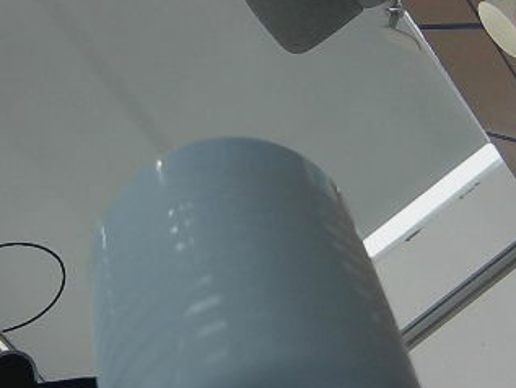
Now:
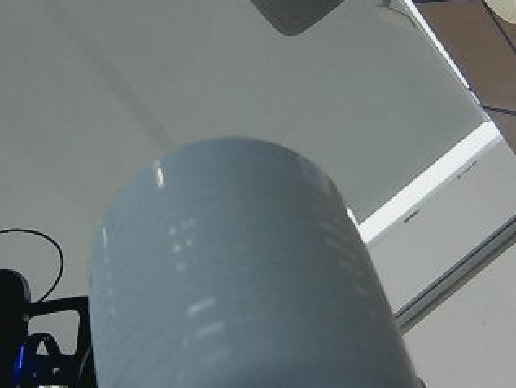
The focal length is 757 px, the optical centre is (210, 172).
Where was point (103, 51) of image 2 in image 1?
[110, 63]
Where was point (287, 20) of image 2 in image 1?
[293, 37]
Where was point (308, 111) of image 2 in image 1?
[312, 128]
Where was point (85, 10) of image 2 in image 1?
[93, 23]
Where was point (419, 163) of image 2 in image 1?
[421, 183]
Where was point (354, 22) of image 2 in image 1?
[360, 40]
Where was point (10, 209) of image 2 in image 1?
[13, 218]
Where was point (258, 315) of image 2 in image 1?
moved
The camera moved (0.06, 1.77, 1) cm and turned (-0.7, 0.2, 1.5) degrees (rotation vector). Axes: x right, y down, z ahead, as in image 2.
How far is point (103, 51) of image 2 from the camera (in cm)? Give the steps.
Match in image 1: (110, 63)
Lens distortion: small
Corrected for the turn = (110, 63) rotated by (0.7, -0.2, -1.5) degrees = (104, 56)
Disparity in y = 56 - 51 = 5 px, too small to triangulate
Depth by eye ≈ 243.3 cm
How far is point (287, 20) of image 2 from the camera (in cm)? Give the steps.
Match in image 1: (293, 37)
Lens distortion: small
Corrected for the turn = (293, 37) rotated by (0.7, -0.2, -1.5) degrees = (287, 25)
Disparity in y = 25 - 20 = 5 px, too small to triangulate
Depth by eye ≈ 214.3 cm
